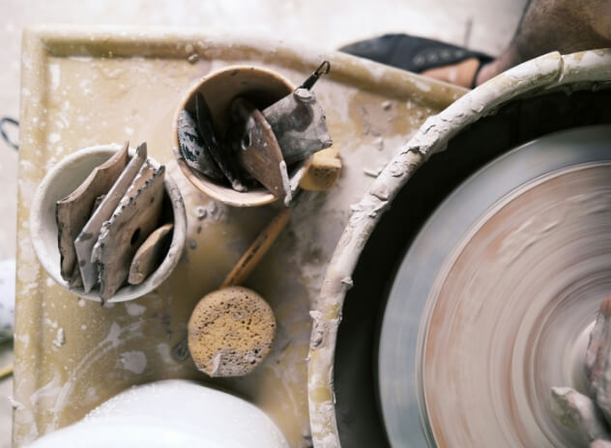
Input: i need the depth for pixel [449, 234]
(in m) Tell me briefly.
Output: 0.517 m from the camera.
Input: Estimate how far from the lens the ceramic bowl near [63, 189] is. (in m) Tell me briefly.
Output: 0.524 m from the camera.
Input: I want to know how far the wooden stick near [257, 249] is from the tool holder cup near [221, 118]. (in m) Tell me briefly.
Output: Looks like 0.106 m.
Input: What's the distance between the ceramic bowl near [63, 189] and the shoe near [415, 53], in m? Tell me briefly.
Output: Somewhere around 0.432 m.
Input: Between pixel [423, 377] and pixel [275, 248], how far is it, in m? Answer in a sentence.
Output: The distance is about 0.162 m.
